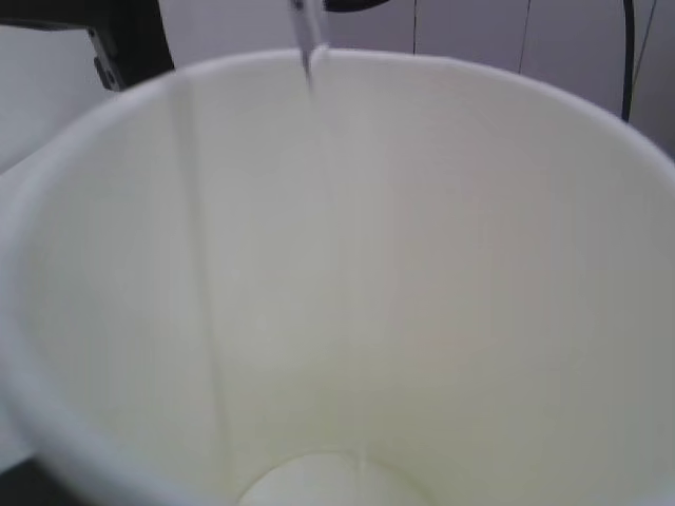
- what depth is point (520, 43) at
Report lengths in cm. Round it.
- 112 cm
- What is the distance between the camera and point (599, 44), in cm? Round it.
- 110 cm
- So how far is point (520, 43) from point (556, 47), in cm? Round it.
- 8 cm
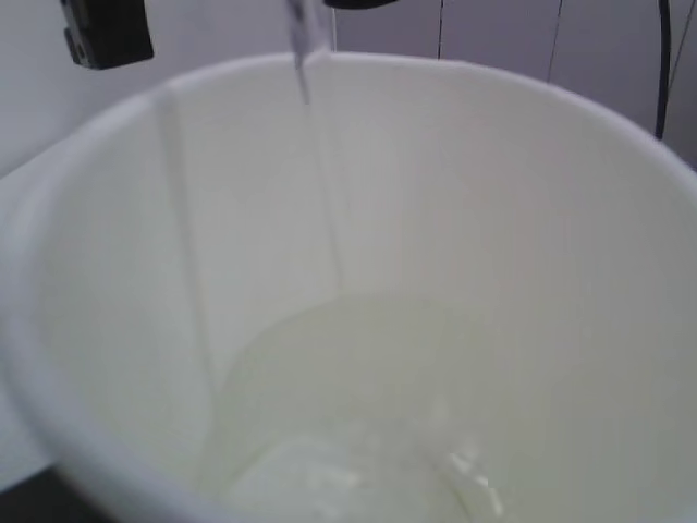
- what depth is point (596, 75) at
Report lengths in cm. Round it.
- 141 cm
- What is the distance between the camera and point (584, 76), in cm? Round it.
- 142 cm
- So how far is point (610, 45) from point (584, 76), in cm? Round it.
- 9 cm
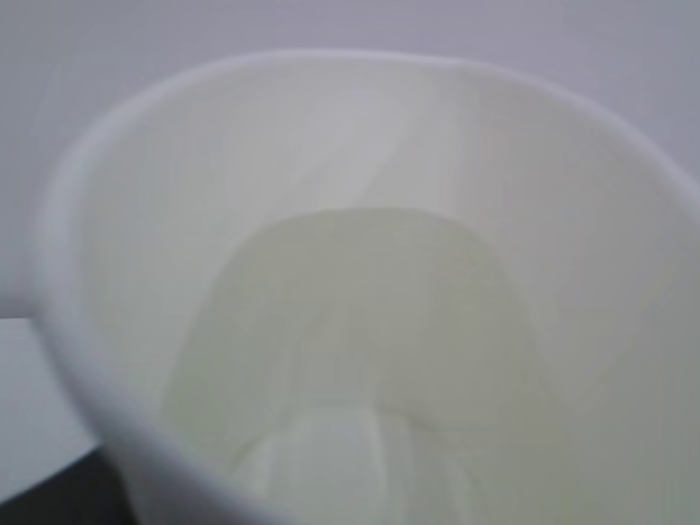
- what depth is point (76, 446) at
Report lengths in cm. Round it.
- 26 cm
- What is the distance between the camera and point (26, 287), in cm? Round it.
- 34 cm
- So how far is point (7, 244) from point (76, 446), in cm? Round it.
- 13 cm
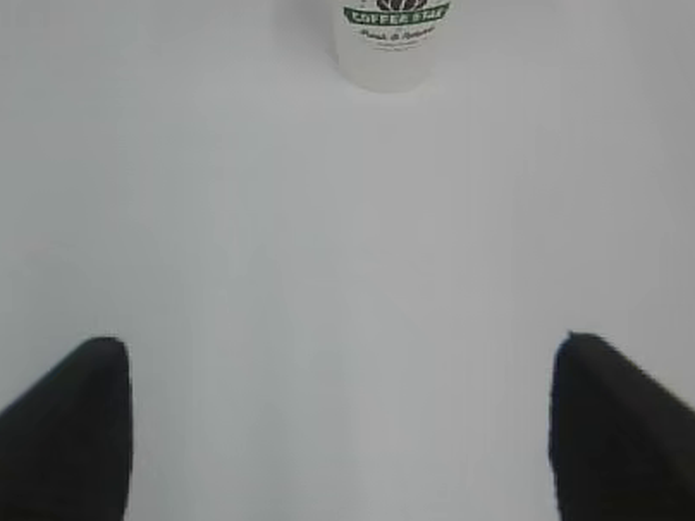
- what depth is point (379, 98) at
Report lengths in cm. Round it.
- 48 cm
- What is the distance between the camera and point (269, 73), in cm? Round it.
- 49 cm
- So how far is point (269, 73) from point (444, 298), in cm? Round it.
- 18 cm
